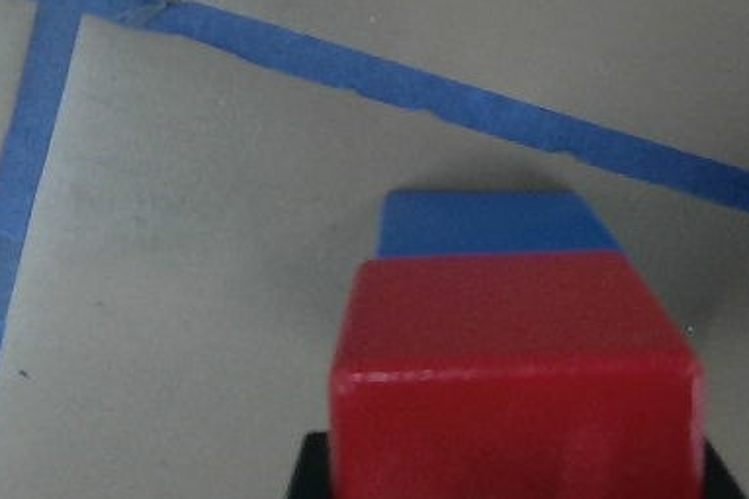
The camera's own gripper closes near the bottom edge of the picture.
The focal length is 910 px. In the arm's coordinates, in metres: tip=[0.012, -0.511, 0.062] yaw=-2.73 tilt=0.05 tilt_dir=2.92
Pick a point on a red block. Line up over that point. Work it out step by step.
Red block: at (519, 423)
Spot straight below the gripper: (501, 478)
Offset right in the picture ≈ -0.002 m
Offset up in the picture ≈ 0.026 m
Picture right, in the arm's axes = (cos(yaw), sin(yaw)) = (cos(-2.73), sin(-2.73)) = (-0.916, -0.400)
Picture up, in the arm's axes = (-sin(yaw), cos(yaw)) = (0.400, -0.916)
Move = offset right × picture right + offset up × picture up = -0.002 × (-0.916, -0.400) + 0.026 × (0.400, -0.916) = (0.012, -0.023) m
Goal = tip + move = (0.012, -0.511) + (0.012, -0.023) = (0.024, -0.534) m
Length of the move = √(0.012² + (-0.023)²) = 0.026 m
Lined up already (within 0.02 m)? 0.026 ≥ 0.02, so no
